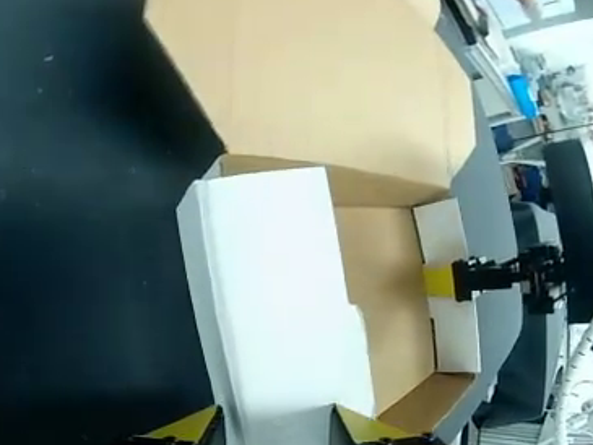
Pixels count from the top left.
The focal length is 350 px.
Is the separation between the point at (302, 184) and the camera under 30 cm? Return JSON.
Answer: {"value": true}
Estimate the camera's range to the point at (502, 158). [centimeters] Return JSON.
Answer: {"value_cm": 339.4}
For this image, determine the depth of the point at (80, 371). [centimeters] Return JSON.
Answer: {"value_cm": 9.5}
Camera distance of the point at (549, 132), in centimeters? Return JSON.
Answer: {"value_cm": 317.7}
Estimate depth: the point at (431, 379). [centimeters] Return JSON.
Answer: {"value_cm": 23.5}
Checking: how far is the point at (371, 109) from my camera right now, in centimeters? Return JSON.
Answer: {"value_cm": 17.5}
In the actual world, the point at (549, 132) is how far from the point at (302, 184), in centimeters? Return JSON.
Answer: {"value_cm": 445.5}
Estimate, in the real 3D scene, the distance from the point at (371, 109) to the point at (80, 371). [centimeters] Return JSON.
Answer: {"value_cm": 18.0}
